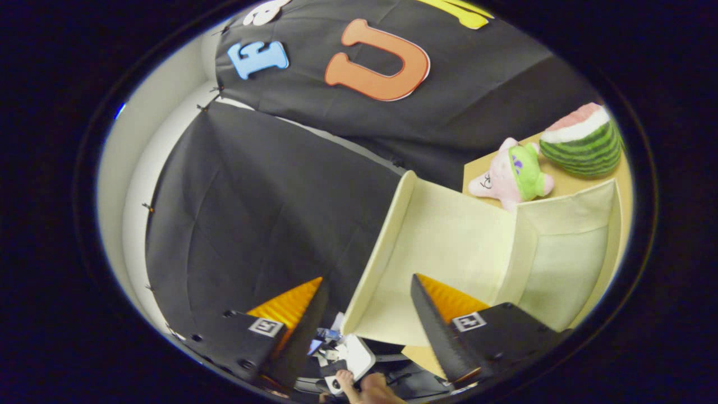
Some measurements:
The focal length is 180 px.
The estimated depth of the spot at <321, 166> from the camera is 74.3 cm.
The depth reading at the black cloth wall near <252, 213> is 67.6 cm.
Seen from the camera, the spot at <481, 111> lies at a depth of 40.8 cm.
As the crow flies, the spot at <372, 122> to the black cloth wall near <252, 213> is 65.4 cm.
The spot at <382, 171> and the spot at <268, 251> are 62.3 cm apart.
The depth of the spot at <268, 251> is 67.9 cm.
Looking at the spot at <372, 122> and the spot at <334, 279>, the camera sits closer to the spot at <372, 122>.
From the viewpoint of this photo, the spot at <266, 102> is 68.3 cm away.
